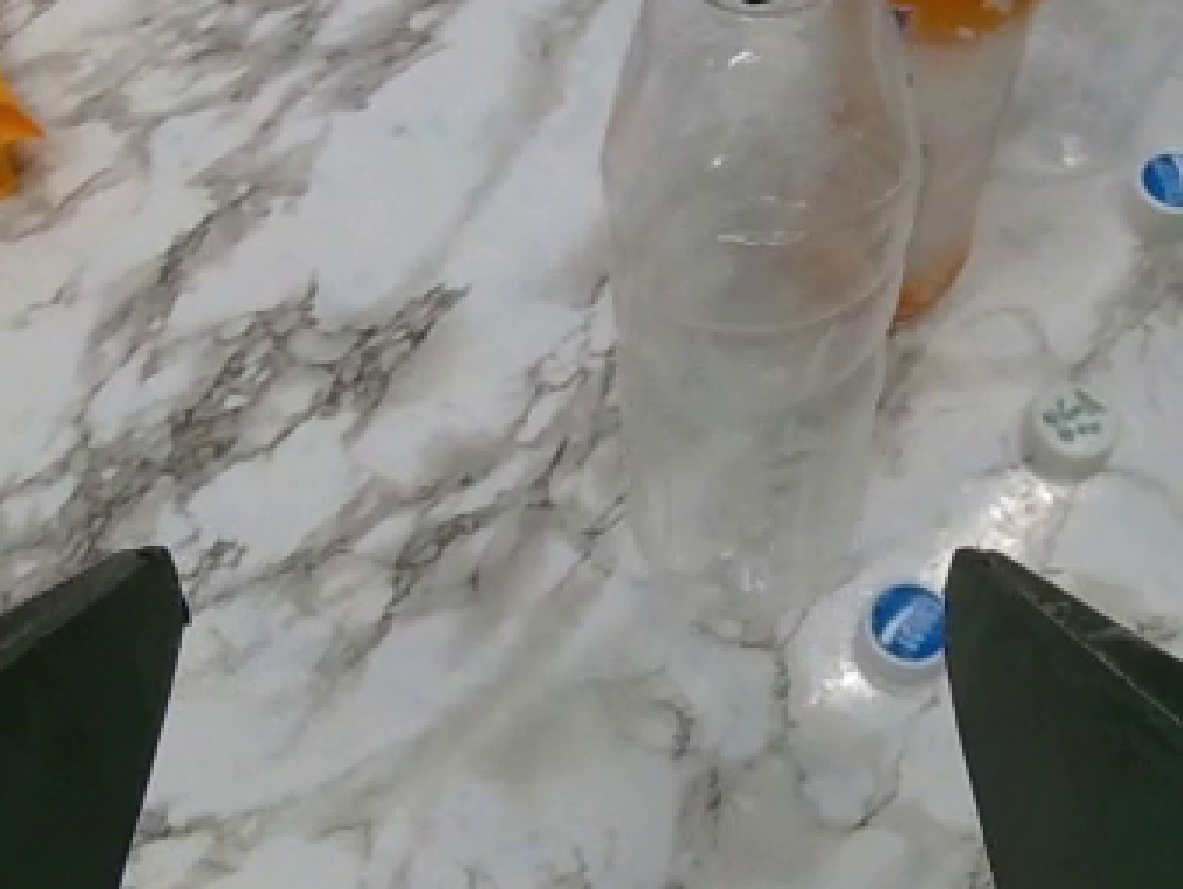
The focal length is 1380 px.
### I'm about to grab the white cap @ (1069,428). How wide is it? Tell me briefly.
Probably around 3.2 cm.

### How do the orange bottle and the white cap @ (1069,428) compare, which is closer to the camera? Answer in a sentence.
Pretty sure it's the orange bottle.

